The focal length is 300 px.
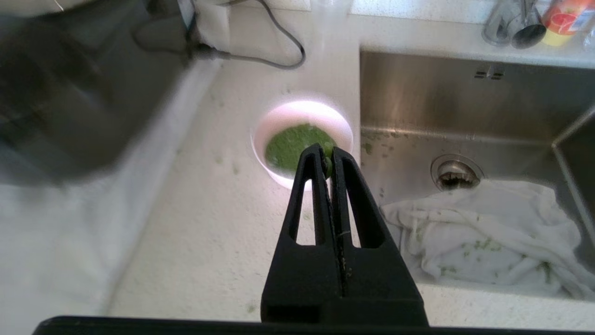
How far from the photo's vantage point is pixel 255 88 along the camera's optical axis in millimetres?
500

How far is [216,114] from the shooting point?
0.470 metres

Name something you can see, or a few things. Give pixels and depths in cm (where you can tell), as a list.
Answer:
- bowl [302,117]
- counter [209,224]: 37.1 cm
- chopped greens [290,146]: 41.6 cm
- crumpled white cloth [479,232]
- sink [456,93]

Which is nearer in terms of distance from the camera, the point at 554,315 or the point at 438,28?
the point at 554,315

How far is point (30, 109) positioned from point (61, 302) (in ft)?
0.720

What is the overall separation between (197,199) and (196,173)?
0.040m

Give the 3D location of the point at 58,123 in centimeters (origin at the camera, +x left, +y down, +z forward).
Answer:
(19.8, -3.7, 24.6)

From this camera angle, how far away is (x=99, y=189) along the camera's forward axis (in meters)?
0.389

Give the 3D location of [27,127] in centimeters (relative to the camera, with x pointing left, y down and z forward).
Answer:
(20.7, -3.1, 22.8)

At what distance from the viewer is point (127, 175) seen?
0.400 m

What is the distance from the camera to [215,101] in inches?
19.09

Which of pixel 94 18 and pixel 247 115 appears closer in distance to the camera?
pixel 94 18

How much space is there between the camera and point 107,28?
0.299 m

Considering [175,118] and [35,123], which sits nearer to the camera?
[35,123]

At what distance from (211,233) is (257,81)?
0.273 m

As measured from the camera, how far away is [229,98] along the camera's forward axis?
489 mm

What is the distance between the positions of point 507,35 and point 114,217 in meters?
0.708

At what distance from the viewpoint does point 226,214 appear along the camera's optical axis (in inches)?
14.88
